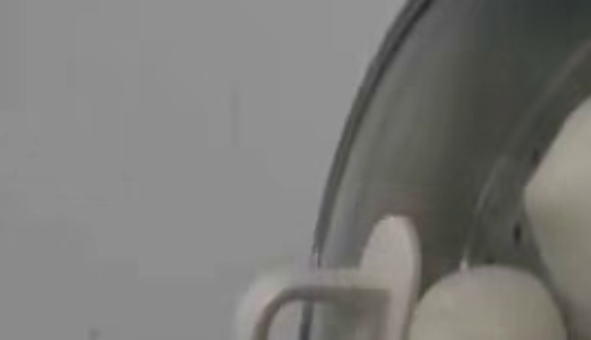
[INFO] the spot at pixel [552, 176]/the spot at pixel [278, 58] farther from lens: The spot at pixel [278, 58]
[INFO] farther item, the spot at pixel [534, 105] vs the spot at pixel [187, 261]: The spot at pixel [187, 261]
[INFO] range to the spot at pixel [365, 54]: 53.6 cm
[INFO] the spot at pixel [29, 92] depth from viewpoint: 47.7 cm
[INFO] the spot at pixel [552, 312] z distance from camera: 29.4 cm
